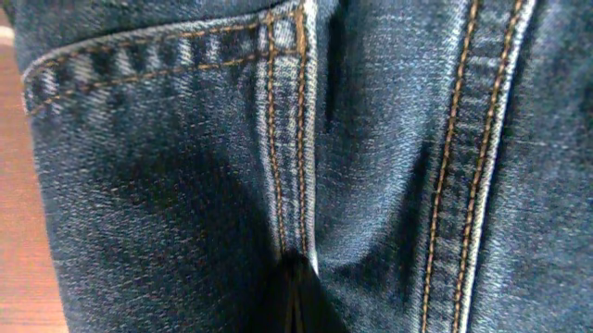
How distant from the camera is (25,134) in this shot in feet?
0.69

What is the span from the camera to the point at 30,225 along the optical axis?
0.736 feet

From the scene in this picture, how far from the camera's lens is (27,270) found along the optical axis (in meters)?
0.23

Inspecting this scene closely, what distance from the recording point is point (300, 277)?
7.7cm

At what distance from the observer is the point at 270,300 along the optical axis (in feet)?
0.22

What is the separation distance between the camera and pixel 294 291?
7.1 centimetres

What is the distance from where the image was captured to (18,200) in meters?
0.22

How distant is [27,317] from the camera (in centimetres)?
24.0

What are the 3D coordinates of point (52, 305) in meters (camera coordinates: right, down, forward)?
(-0.194, 0.110, 0.235)

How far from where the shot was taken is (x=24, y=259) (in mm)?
230
